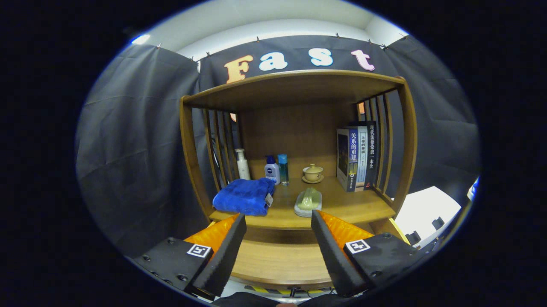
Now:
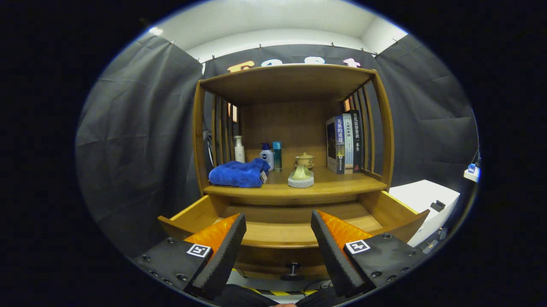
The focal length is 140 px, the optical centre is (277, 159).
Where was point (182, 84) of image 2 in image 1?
[177, 87]
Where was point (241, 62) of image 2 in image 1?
[239, 57]
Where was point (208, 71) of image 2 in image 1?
[204, 69]
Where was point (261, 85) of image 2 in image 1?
[259, 94]
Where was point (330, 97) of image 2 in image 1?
[342, 100]
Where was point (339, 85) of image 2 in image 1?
[353, 91]
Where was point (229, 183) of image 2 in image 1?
[234, 211]
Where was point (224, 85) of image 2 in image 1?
[217, 98]
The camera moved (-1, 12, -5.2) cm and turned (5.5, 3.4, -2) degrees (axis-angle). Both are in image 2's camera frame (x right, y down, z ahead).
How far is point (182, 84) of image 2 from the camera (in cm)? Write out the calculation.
Match in image 1: (177, 87)
Lens distortion: too large to triangulate
Depth by eye ≈ 84.9 cm
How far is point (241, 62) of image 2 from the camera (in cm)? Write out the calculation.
Match in image 1: (239, 57)
Lens distortion: too large to triangulate
Depth by eye ≈ 106.3 cm
